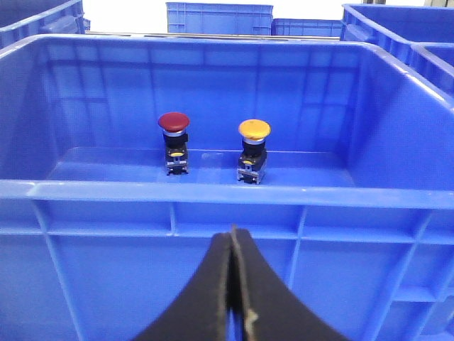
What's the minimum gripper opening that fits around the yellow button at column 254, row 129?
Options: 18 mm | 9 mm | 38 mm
38 mm
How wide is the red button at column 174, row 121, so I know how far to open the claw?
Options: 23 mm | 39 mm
39 mm
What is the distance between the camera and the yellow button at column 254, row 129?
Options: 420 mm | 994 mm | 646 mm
420 mm
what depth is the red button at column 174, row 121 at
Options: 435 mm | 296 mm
435 mm
